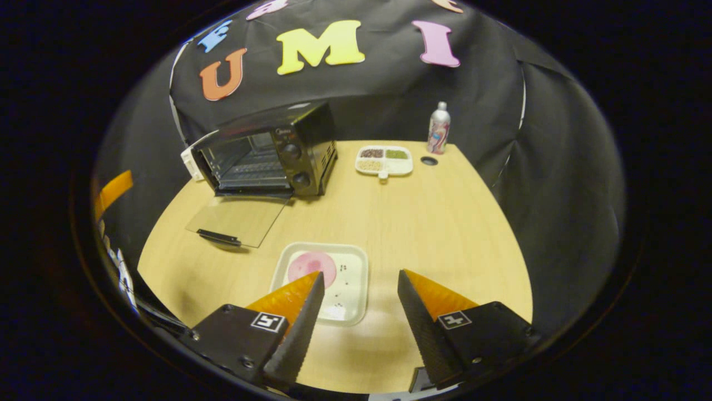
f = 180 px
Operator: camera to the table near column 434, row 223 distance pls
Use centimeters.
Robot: 31.1 cm
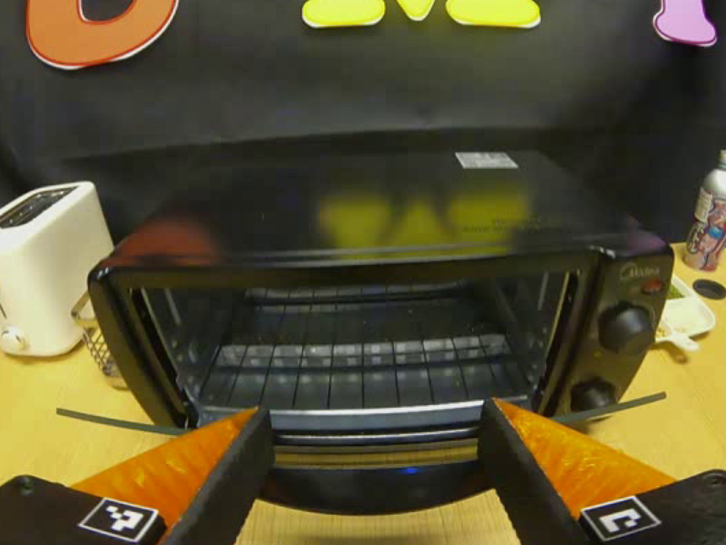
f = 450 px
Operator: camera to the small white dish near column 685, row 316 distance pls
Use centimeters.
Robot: 36.8 cm
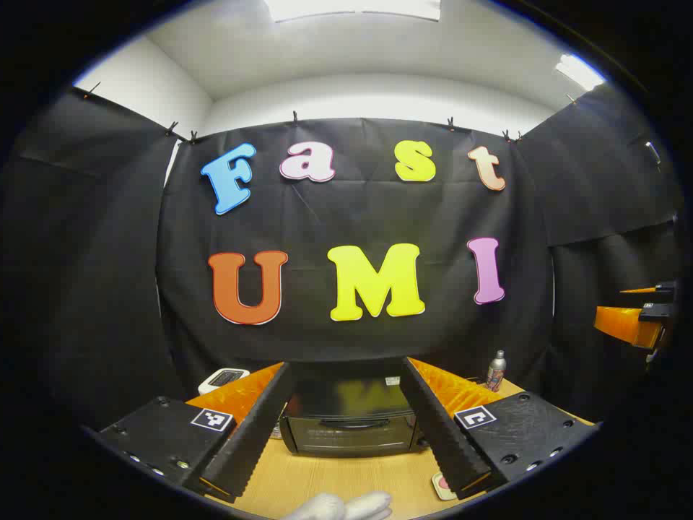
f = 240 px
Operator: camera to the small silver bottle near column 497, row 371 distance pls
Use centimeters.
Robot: 52.1 cm
